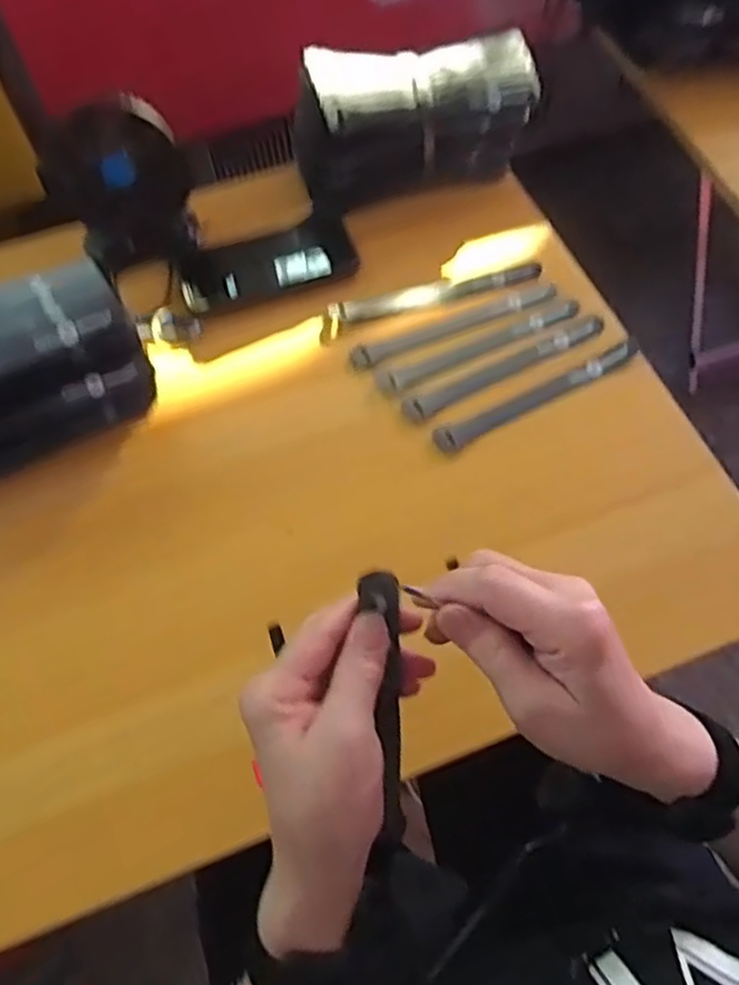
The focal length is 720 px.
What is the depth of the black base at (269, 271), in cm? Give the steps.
Opposite edges: (181, 289), (350, 238)
True span: about 16.5 cm
Span in pixels = sqrt((350 - 181)^2 + (289 - 238)^2) = 177 px
Distance from the camera = focal length * true span / span in pixels = 720 * 16.5 / 177 = 67.1 cm
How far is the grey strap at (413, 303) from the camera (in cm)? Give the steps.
Opposite edges: (320, 328), (537, 261)
True span: about 20.8 cm
Span in pixels = sqrt((537 - 320)^2 + (328 - 261)^2) = 227 px
Distance from the camera = focal length * true span / span in pixels = 720 * 20.8 / 227 = 66.0 cm
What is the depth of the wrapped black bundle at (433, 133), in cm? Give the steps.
Opposite edges: (297, 105), (538, 105)
True span: about 22.9 cm
Span in pixels = 538 - 297 = 241 px
Distance from the camera = focal length * true span / span in pixels = 720 * 22.9 / 241 = 68.4 cm
